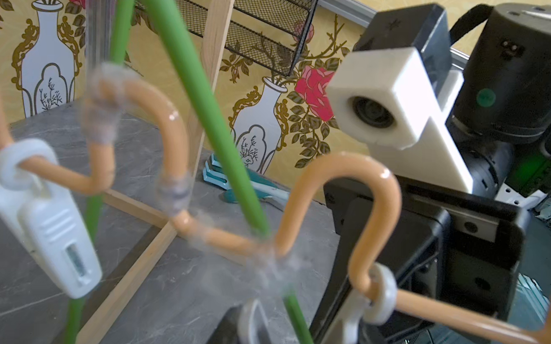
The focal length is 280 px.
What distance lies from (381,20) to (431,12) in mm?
20

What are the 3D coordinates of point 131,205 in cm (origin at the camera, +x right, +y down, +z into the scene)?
(-24.1, 5.2, 49.0)

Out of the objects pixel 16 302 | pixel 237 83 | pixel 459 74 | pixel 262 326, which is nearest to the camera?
pixel 262 326

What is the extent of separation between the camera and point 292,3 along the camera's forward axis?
54.1 centimetres

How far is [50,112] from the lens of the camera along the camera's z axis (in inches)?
24.67

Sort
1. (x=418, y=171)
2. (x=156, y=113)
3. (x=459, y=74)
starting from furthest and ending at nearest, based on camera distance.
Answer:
(x=418, y=171)
(x=459, y=74)
(x=156, y=113)

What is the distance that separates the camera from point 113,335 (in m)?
0.36

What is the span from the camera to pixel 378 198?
66 mm

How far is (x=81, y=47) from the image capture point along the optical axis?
0.67 meters

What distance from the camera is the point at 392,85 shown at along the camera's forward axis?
93mm

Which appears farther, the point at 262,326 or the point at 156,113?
the point at 262,326

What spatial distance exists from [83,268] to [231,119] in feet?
2.12

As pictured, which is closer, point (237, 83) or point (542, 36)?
point (542, 36)

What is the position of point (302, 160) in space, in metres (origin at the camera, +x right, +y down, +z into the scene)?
(0.075, -0.030, 0.750)

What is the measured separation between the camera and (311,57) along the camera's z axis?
62.9 cm

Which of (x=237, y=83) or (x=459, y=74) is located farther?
(x=237, y=83)

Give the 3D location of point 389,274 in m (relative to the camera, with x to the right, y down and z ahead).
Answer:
(0.036, 0.030, 0.086)

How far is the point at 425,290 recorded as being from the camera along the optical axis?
0.14 metres

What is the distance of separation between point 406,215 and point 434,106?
52 millimetres

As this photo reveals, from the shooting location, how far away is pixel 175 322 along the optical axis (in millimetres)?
393

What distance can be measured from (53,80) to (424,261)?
0.79m

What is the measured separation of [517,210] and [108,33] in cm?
82.9
